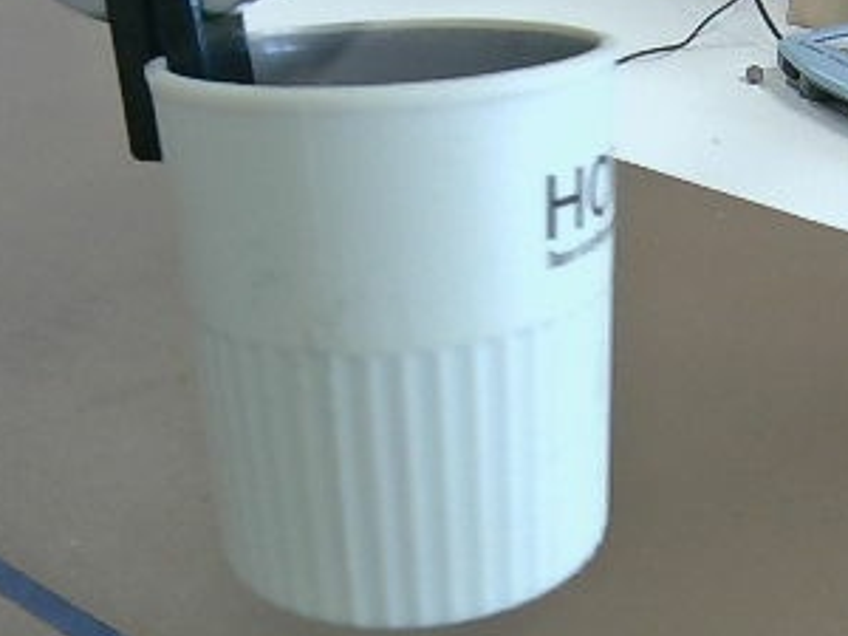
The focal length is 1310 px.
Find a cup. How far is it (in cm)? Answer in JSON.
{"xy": [399, 199], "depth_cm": 22.0}
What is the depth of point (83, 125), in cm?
69.0
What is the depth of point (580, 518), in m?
0.262
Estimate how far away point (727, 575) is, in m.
0.424
